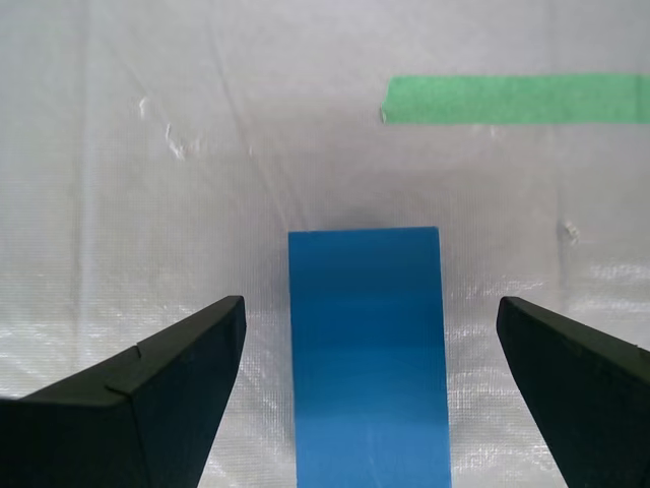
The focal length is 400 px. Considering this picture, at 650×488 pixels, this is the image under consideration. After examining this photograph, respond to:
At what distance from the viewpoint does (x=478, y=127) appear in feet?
0.468

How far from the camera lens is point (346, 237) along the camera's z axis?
10.4 cm

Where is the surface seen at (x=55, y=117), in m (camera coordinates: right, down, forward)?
(-0.100, -0.047, 0.142)

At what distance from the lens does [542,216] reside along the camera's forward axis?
0.465 feet

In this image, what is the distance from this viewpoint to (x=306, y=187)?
5.57 inches

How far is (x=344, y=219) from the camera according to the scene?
0.462ft

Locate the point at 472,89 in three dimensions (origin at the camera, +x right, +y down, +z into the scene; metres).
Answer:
(0.051, -0.057, 0.143)

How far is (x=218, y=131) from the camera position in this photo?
14.2 cm

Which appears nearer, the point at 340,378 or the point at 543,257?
the point at 340,378

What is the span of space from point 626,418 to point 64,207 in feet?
0.549

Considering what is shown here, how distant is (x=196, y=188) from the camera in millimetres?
141

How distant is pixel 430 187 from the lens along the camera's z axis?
14.2 centimetres

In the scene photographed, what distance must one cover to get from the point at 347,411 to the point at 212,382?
37mm

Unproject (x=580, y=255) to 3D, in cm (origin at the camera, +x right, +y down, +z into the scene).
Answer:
(8.9, 0.3, 14.1)

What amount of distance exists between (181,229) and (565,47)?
15.4cm

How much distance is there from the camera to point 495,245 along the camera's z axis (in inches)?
5.56

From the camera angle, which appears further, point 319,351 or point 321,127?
point 321,127

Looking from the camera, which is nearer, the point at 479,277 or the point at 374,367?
the point at 374,367

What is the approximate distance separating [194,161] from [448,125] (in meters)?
0.092

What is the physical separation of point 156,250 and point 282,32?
0.091 meters

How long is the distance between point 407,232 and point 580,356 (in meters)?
0.047
